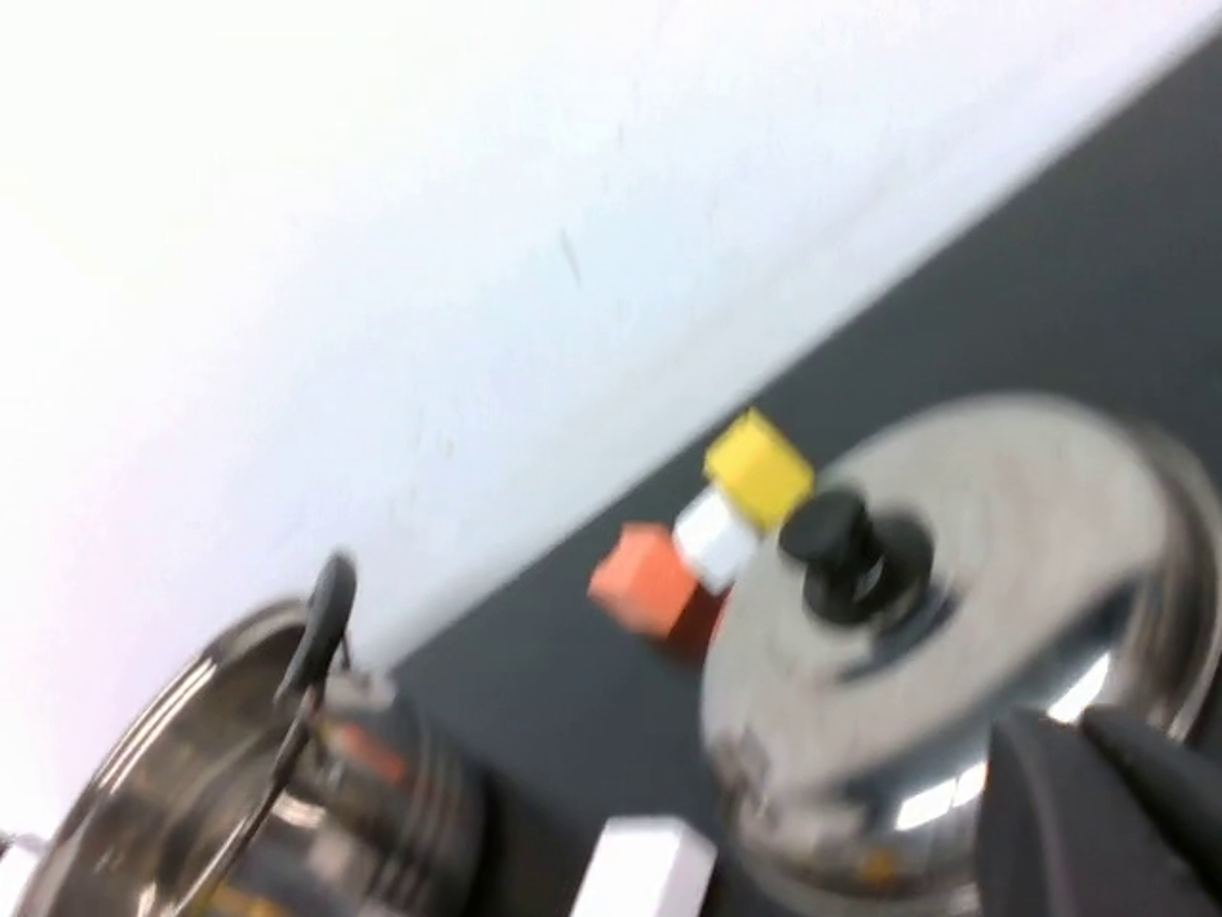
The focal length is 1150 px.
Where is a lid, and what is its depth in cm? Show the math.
Location: (957, 631)
Endpoints: (728, 831), (1188, 452)
Size in the image = sqrt((1188 - 728)**2 + (831 - 452)**2) = 596 px
True size ~ 22.2 cm
Depth = focal length * true size / size in the image = 1150 * 22.2 / 596 = 42.8 cm
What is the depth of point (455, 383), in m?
0.703
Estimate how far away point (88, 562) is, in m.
0.784
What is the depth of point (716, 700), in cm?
46.5
